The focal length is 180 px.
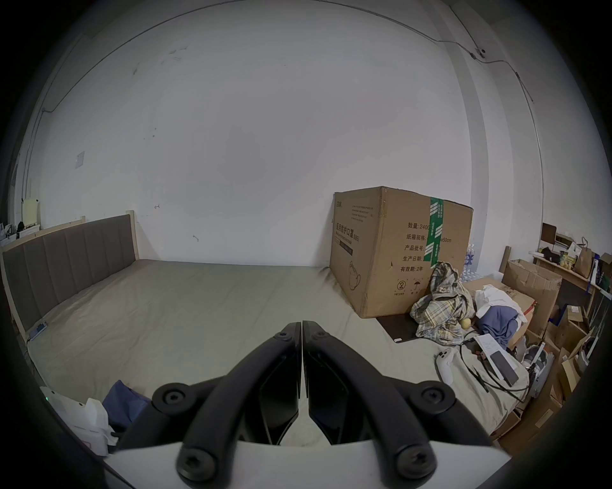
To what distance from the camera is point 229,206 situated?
107.3cm

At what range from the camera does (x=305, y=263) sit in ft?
4.00

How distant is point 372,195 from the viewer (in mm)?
611

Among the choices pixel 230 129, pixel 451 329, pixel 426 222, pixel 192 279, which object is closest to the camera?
pixel 451 329

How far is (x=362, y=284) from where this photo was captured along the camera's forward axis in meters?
0.68

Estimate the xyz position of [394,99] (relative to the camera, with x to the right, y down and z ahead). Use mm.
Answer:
(673, -1114, 975)

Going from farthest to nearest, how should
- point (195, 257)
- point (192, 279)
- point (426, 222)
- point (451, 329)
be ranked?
point (195, 257), point (192, 279), point (426, 222), point (451, 329)

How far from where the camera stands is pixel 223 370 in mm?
367

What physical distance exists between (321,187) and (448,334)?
1.02 metres

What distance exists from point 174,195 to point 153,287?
2.144ft

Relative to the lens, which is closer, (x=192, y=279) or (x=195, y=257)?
(x=192, y=279)

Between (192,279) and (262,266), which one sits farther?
(262,266)

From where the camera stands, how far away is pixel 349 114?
994 millimetres

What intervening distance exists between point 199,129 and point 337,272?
4.266ft

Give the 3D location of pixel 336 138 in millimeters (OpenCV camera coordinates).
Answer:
(199, -693, 1034)

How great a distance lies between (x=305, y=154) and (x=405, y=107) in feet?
3.01

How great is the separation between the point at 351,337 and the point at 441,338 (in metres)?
0.32

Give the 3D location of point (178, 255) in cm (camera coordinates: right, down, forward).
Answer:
(-92.6, 7.3, 110.4)

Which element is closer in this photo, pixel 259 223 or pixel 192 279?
pixel 192 279

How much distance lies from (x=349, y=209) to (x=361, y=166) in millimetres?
440

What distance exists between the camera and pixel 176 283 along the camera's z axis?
77.2cm

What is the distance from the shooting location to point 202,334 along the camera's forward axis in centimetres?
48.1

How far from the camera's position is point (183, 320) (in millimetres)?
526
